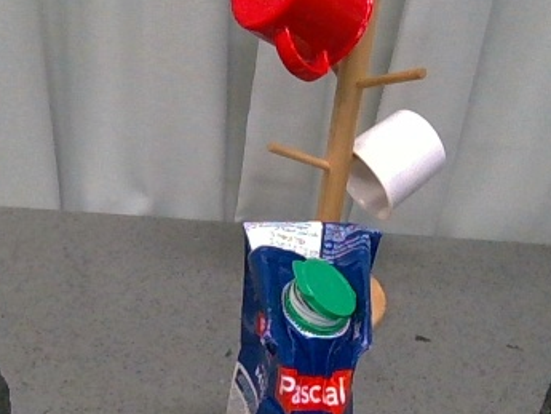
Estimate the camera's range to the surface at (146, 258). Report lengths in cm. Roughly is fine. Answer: Maybe 63 centimeters.
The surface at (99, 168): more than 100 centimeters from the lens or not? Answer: no
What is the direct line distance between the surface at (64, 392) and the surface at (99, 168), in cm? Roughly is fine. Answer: Around 30 centimeters.
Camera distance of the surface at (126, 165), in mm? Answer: Its depth is about 691 millimeters.
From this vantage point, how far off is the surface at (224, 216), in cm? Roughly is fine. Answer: It's about 72 centimeters away.
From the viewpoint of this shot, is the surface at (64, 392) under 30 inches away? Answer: yes
